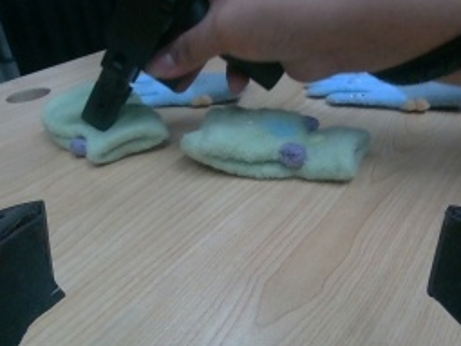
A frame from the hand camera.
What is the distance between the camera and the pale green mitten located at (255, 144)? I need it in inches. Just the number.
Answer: 9.6
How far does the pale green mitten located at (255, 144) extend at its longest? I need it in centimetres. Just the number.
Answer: 12.0
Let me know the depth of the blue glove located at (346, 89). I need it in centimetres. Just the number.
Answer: 34.5
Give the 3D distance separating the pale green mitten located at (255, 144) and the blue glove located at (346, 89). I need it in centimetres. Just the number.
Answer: 15.1
